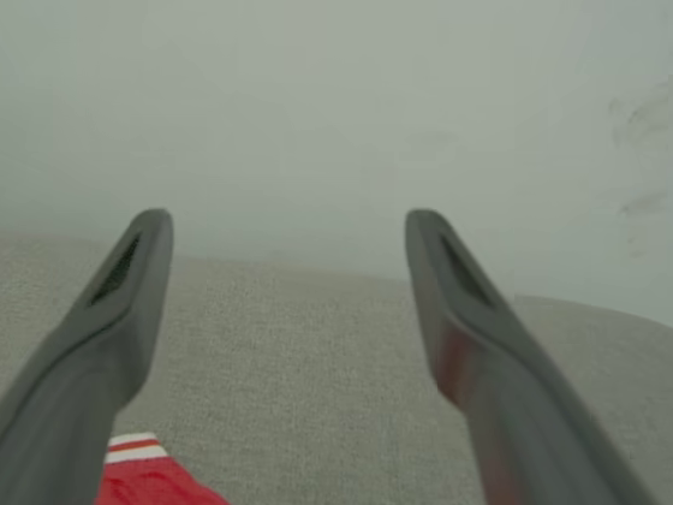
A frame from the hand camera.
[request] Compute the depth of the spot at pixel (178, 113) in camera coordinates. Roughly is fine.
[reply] 546 mm
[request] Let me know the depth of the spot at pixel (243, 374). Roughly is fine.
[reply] 318 mm
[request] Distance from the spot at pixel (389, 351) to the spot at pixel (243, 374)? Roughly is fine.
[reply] 93 mm
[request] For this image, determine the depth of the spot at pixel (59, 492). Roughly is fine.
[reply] 66 mm
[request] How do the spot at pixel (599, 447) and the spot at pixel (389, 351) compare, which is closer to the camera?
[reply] The spot at pixel (599, 447)
